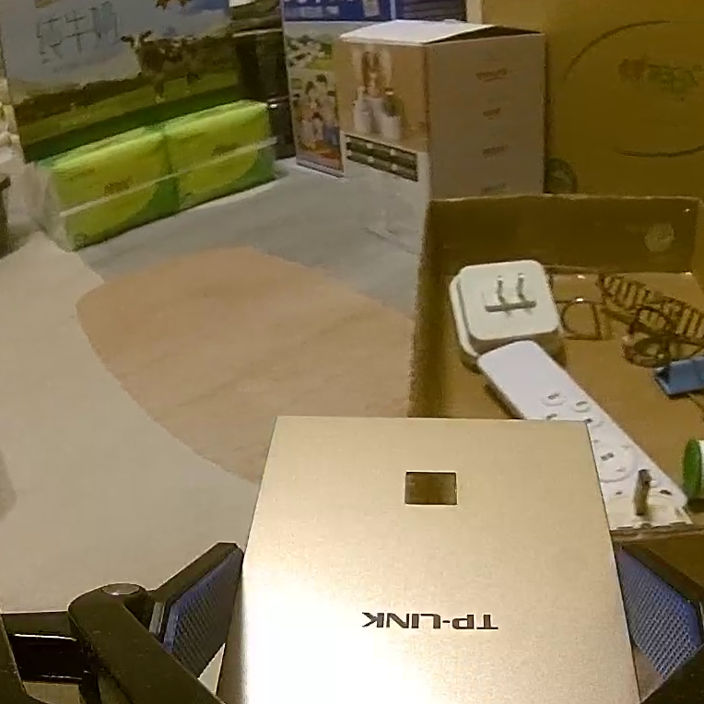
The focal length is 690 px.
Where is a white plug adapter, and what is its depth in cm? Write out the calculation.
Location: (501, 302)
Endpoints: (452, 315), (555, 306)
Span in the image = √((555 - 452)² + (315 - 306)²) = 103 px
True span ≈ 6.3 cm
Distance from the camera = focal length · true span / span in the image = 690 · 6.3 / 103 = 42.2 cm
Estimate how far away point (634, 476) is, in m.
0.32
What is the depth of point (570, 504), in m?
0.14
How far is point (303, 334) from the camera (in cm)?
47.1
